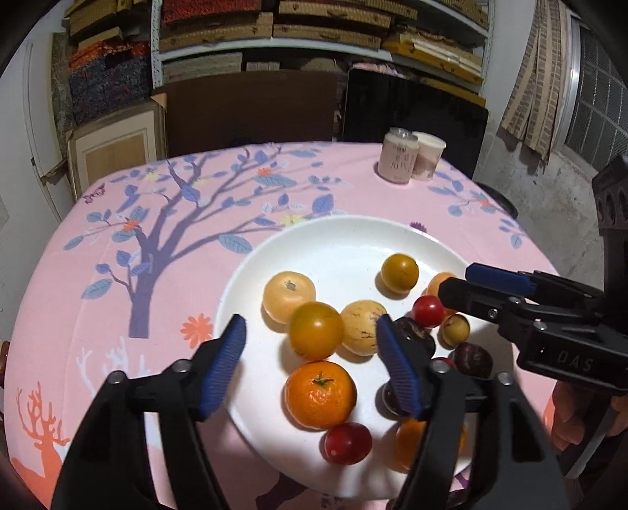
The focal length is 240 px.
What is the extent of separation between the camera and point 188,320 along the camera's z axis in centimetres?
19.2

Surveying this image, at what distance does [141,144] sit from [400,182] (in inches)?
45.14

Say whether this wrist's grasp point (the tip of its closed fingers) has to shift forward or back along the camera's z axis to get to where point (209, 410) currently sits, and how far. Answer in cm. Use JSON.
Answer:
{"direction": "back", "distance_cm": 6.7}

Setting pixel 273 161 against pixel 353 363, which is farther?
pixel 273 161

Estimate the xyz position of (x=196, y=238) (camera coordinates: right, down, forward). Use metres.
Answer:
(-0.136, -0.024, 0.263)

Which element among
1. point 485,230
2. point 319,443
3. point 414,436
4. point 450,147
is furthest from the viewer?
point 450,147

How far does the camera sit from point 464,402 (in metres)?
0.052

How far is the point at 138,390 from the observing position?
0.062 meters

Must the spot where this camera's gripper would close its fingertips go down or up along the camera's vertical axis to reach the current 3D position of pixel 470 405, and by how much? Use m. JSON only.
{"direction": "down", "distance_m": 0.016}

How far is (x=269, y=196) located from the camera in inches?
13.31

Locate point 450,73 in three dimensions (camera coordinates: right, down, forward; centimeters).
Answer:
(83.6, -110.5, 93.7)

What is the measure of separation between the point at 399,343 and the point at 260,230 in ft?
0.744

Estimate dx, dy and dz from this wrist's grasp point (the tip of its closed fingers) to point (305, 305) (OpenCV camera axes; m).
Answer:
(-0.003, -0.003, 0.033)

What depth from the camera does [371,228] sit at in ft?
0.850

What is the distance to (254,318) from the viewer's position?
0.185 meters

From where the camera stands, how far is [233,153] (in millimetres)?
432

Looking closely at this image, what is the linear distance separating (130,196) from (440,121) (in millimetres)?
1456

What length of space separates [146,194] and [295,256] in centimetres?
29.1

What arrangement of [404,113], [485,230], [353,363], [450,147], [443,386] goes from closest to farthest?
[443,386] → [353,363] → [485,230] → [404,113] → [450,147]

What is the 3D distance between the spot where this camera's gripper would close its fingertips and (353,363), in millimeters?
75

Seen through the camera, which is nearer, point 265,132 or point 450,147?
point 265,132

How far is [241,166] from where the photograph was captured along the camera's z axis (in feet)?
1.303

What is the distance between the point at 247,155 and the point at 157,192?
184 mm

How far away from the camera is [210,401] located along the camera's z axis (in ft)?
0.217

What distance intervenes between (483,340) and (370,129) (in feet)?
3.795

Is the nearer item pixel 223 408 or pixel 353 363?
pixel 223 408

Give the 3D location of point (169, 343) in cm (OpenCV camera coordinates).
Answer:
(-12.1, 7.3, 17.3)
